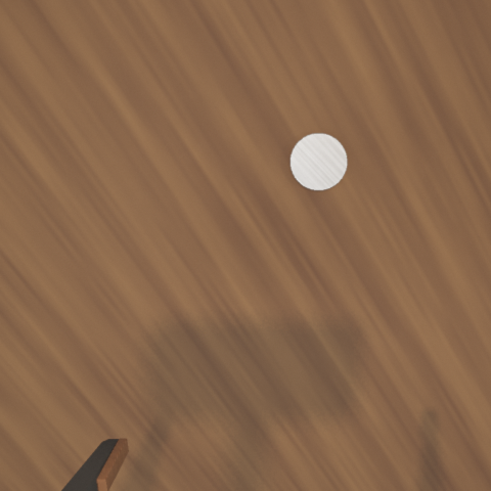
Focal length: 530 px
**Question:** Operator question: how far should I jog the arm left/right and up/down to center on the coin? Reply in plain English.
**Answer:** 0.001 meters to the right and 0.064 meters up.

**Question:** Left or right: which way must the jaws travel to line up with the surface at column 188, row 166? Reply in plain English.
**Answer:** Left, I think.

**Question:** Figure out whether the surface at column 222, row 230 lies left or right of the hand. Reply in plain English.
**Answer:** Looks like left.

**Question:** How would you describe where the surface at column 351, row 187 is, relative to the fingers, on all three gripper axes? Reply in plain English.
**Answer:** Move 0.014 meters to the right, 0.053 meters up and 0.089 meters forward.

